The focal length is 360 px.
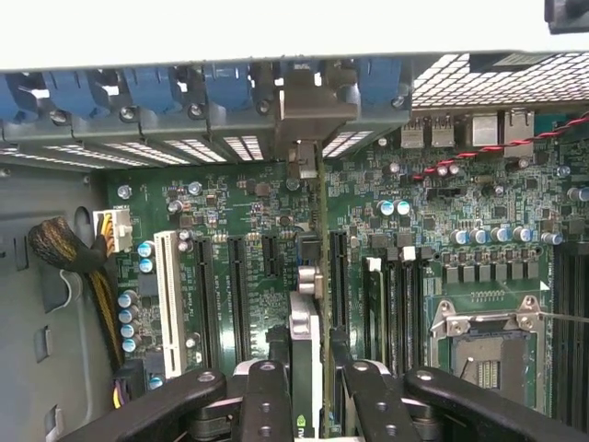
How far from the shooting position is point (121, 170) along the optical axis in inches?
8.43

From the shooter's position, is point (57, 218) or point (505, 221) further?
point (505, 221)

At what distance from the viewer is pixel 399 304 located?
22.4cm

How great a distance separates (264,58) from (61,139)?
7.7cm

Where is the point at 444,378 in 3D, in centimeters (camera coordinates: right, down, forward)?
(4.1, 4.1, 9.8)

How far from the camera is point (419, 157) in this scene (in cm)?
22.1

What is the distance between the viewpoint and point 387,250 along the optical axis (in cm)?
20.8

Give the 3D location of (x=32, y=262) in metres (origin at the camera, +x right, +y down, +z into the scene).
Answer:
(-0.115, 0.016, 0.158)

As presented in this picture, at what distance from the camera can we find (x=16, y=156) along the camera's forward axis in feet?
0.427

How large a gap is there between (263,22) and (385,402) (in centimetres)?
8.6

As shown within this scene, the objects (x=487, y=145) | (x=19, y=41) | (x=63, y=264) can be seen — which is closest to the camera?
(x=19, y=41)

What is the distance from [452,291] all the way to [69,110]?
0.723 feet

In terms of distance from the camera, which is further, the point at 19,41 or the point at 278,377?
the point at 278,377

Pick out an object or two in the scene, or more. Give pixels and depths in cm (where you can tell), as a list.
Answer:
- motherboard (248, 212): 21.9 cm
- gpu (306, 331)
- blue latches (230, 87): 9.6 cm

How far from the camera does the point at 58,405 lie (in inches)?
6.69

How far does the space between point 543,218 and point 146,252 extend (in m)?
0.246

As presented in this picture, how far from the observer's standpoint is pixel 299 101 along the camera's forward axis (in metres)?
0.103

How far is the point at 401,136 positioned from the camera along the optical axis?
8.08 inches
